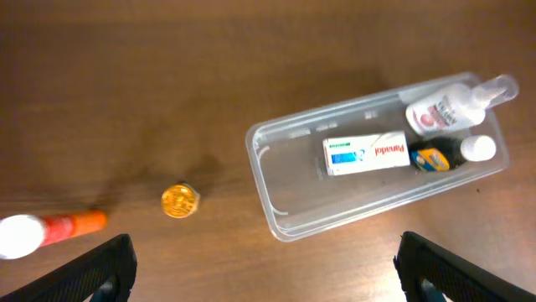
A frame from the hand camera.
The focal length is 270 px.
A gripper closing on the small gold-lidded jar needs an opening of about 43 mm.
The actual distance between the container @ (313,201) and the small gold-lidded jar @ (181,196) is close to 188 mm.
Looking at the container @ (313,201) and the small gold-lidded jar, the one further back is the container.
